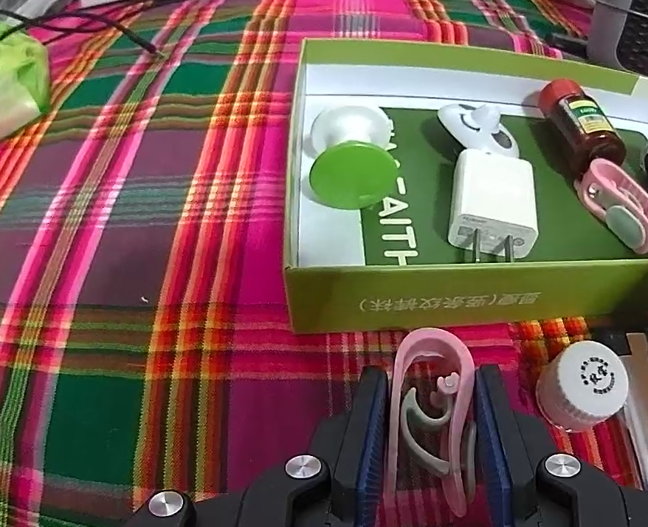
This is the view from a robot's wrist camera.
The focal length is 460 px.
> What is the distance between the camera and the green box located at (502, 296)? Use centimetres.
approx. 13.4 cm
> For this image, determine the depth of the point at (601, 419). Use centimetres.
approx. 11.3 cm
> What's the z-distance of the pink clip located at (428, 373) from the camera? Use centimetres.
approx. 12.4 cm
